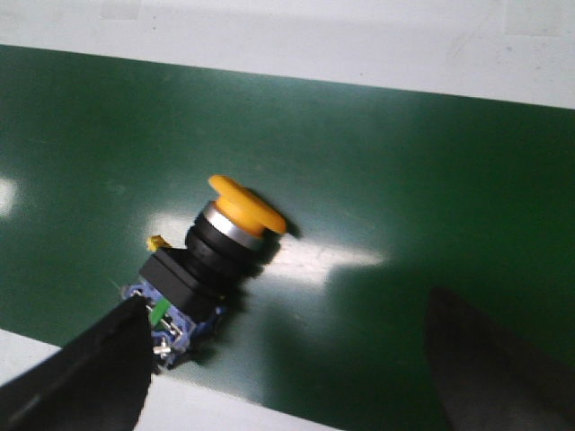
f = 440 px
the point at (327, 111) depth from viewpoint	21.0 centimetres
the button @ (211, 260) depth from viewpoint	18.1 centimetres
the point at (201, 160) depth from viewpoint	21.9 centimetres
